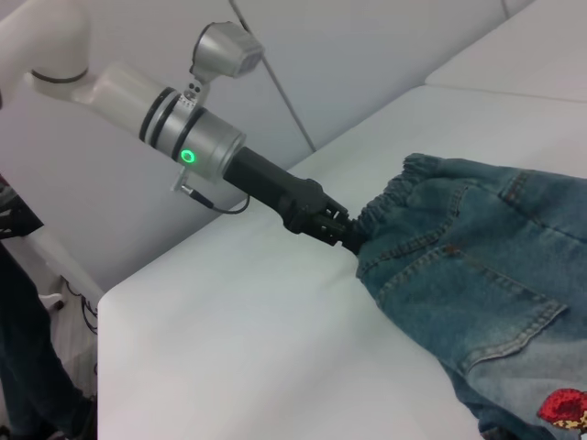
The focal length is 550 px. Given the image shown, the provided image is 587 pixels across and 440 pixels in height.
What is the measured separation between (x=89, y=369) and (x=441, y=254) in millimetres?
1797

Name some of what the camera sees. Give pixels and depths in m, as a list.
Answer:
- gathered waistband (404,187): 0.549 m

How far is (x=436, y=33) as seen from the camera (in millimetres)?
869

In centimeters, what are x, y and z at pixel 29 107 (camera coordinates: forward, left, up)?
(70.9, 34.1, 14.4)

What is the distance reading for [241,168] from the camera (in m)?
0.483

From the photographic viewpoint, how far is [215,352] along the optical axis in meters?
0.542

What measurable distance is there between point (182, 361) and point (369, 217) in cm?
23.4

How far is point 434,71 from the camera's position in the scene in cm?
88.3

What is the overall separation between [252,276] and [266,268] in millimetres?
18

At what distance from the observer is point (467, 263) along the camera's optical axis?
448 millimetres

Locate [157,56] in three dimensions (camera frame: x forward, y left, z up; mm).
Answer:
(732, 186, 216)

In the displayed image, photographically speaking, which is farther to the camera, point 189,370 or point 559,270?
point 189,370

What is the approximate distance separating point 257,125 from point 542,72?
384mm

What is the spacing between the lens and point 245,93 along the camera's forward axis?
0.792 meters

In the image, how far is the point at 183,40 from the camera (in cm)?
73.8

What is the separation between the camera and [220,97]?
782 mm

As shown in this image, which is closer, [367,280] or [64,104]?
[367,280]

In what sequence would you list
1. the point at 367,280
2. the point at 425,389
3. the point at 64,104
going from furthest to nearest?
the point at 64,104
the point at 367,280
the point at 425,389
